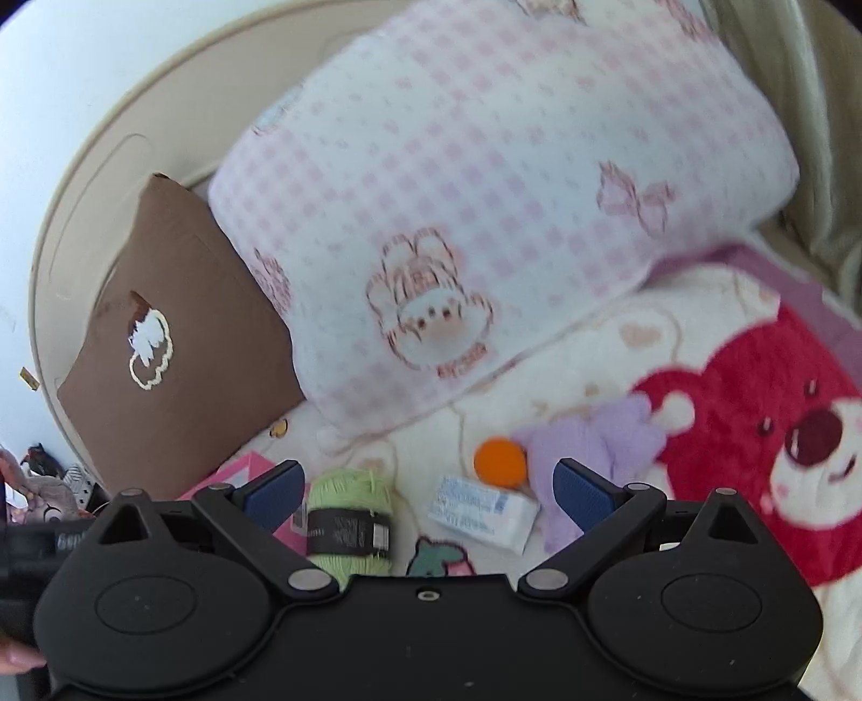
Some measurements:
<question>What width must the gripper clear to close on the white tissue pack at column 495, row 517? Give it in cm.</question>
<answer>I'd estimate 4cm.</answer>
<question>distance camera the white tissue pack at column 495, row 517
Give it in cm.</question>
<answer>It's 26cm away.</answer>
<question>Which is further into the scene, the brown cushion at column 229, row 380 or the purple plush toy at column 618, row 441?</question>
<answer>The brown cushion.</answer>
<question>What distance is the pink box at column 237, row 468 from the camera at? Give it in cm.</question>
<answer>Close to 35cm.</answer>
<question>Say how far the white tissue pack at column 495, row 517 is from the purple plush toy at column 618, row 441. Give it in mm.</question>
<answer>My estimate is 97mm.</answer>
